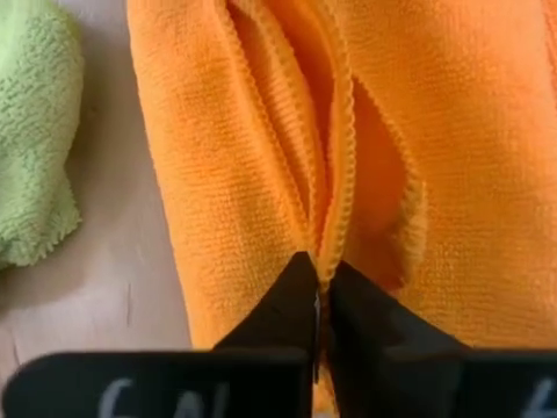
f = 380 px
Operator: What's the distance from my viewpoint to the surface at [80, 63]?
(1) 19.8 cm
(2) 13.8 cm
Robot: (2)
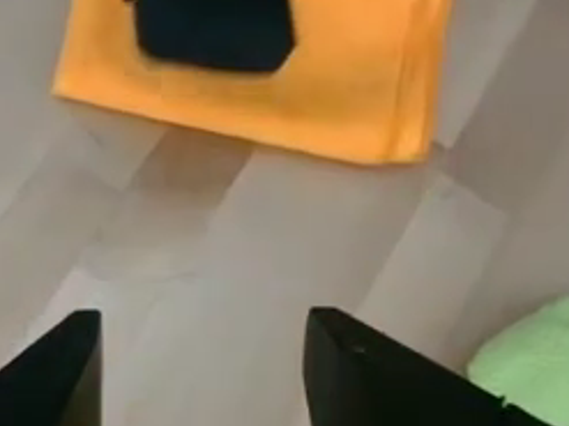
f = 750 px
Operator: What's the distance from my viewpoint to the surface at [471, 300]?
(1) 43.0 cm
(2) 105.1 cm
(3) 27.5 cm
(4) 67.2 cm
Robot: (1)
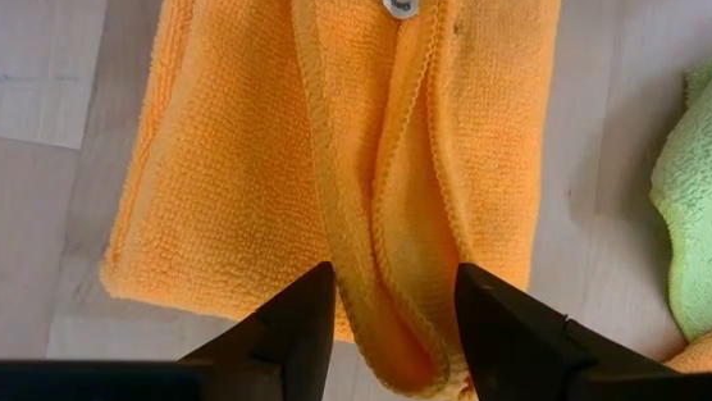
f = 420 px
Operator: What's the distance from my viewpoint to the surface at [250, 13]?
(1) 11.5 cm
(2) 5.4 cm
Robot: (1)
